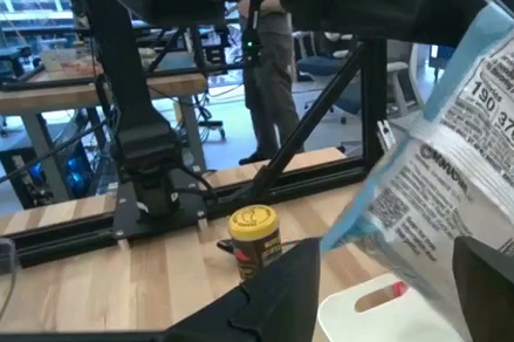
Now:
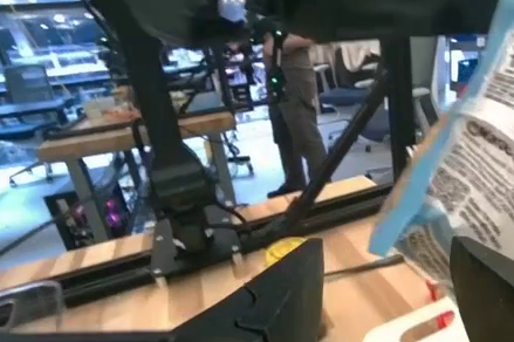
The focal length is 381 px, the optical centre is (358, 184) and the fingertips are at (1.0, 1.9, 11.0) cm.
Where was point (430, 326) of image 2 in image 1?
[385, 294]
